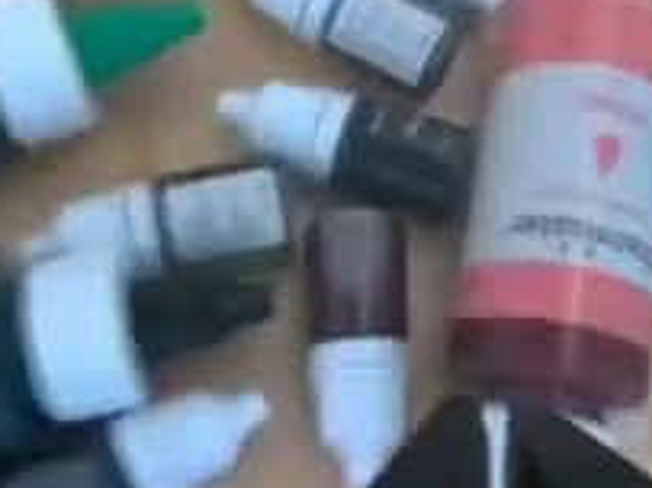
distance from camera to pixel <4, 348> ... 167 mm
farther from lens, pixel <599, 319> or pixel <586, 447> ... pixel <599, 319>
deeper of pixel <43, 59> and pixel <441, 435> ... pixel <43, 59>
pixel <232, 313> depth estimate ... 180 mm
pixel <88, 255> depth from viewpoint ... 181 mm
